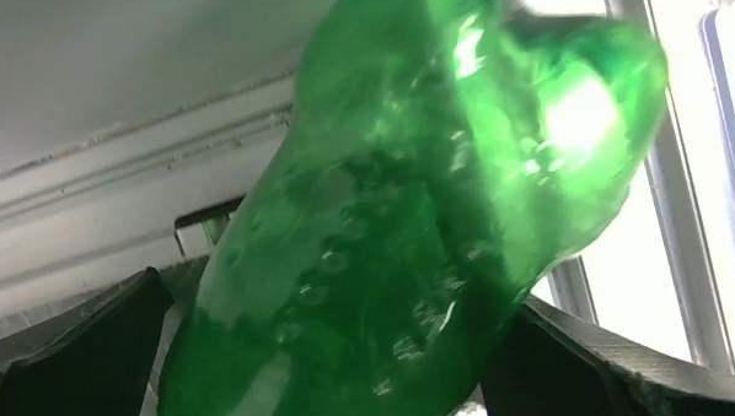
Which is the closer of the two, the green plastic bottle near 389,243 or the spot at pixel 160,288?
green plastic bottle near 389,243
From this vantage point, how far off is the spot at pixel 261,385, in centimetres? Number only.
9.3
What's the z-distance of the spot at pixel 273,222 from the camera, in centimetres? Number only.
9.8
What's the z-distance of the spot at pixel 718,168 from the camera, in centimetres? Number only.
13.9
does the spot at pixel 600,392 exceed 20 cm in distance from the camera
No.
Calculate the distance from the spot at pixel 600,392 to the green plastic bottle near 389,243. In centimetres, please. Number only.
3.8
